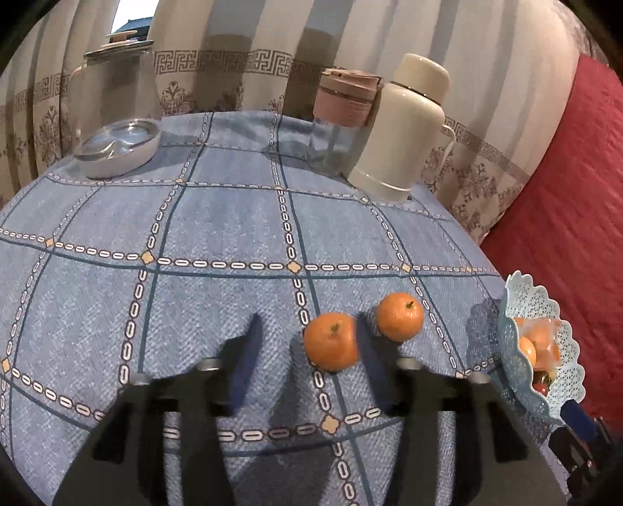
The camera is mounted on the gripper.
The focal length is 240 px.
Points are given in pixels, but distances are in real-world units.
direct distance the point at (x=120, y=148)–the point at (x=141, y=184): 8.3 cm
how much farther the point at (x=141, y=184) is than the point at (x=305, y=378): 9.2 cm
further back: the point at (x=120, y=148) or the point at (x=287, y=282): the point at (x=120, y=148)
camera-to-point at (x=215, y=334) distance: 14.5 cm
